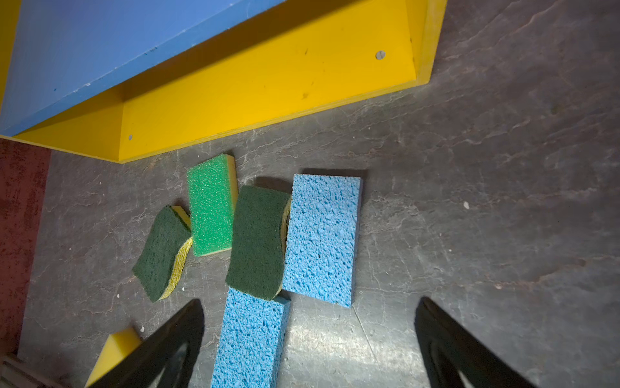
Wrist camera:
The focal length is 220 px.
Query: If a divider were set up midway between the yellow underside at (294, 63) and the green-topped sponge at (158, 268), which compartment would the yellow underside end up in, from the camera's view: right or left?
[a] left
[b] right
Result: [b]
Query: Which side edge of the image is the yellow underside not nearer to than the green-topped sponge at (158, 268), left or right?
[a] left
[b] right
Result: [a]
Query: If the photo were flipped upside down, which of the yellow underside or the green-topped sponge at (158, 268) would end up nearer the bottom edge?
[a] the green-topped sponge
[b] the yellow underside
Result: [b]
